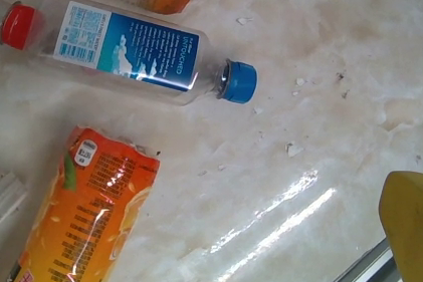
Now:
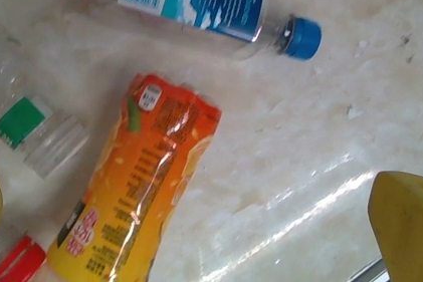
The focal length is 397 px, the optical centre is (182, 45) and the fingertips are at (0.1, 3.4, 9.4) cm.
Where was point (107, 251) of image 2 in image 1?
out of view
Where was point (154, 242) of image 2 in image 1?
out of view
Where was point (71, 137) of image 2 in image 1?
[8, 196]
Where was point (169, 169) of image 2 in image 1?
[105, 225]
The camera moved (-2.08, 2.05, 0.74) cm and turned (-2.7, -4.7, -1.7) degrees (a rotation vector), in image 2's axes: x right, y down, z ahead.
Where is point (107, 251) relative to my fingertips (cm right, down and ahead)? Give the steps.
Same point in image 1: out of view, so can't triangulate
Estimated depth ≈ 21.4 cm
Right of the camera = (x - centre x) × depth / focal length = (107 - 182) × 21.4 / 397 = -4.0 cm
Down from the camera = (y - centre y) × depth / focal length = (251 - 45) × 21.4 / 397 = 11.1 cm
From the fingertips = (right, down, depth) - fingertips = (-4.0, 11.1, 21.4) - (0.1, 3.4, 9.4) = (-4.1, 7.7, 12.0) cm
Between the fingers? no
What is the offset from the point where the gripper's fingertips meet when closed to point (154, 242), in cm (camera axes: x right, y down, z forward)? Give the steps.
Same point in image 1: out of view, so can't triangulate
Estimated depth ≈ 22.9 cm
Right of the camera = (x - centre x) × depth / focal length = (154 - 182) × 22.9 / 397 = -1.6 cm
Down from the camera = (y - centre y) × depth / focal length = (242 - 45) × 22.9 / 397 = 11.4 cm
From the fingertips = (right, down, depth) - fingertips = (-1.6, 11.4, 22.9) - (0.1, 3.4, 9.4) = (-1.7, 8.0, 13.5) cm
Between the fingers? no
